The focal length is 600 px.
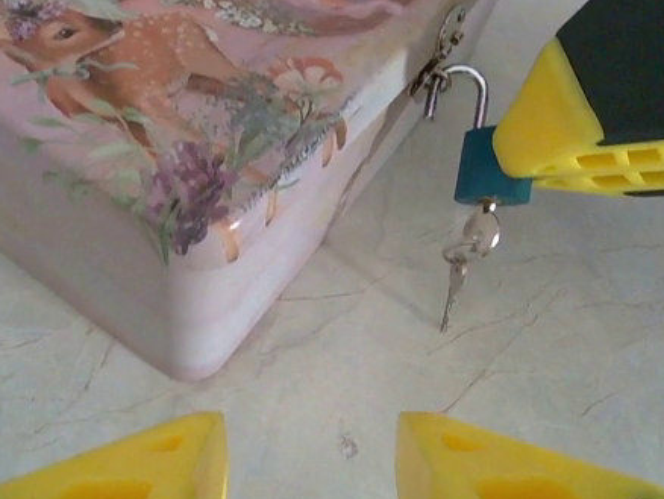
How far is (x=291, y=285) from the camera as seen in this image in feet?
0.700

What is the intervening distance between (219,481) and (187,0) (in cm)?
12.3

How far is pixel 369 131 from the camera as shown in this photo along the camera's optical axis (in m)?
0.176

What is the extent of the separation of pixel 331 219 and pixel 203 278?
0.293ft

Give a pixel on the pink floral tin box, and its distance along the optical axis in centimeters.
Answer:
[134,35], 14.4 centimeters

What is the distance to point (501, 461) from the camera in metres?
0.075

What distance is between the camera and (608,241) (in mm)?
255

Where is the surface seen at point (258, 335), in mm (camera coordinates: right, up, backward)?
(-25, -29, -201)

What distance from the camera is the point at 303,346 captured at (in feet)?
0.662

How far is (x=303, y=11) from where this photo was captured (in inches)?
6.44

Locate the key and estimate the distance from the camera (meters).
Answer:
[455,278], 0.218 meters

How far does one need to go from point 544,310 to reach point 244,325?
11.7 cm

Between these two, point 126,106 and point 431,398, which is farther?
point 431,398

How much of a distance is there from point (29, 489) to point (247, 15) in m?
0.128

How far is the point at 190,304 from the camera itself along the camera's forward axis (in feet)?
0.460

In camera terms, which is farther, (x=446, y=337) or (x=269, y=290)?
(x=446, y=337)

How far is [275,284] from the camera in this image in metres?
0.189

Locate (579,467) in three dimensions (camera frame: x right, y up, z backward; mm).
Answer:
(30, -26, -74)

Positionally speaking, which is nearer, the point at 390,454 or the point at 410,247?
the point at 390,454
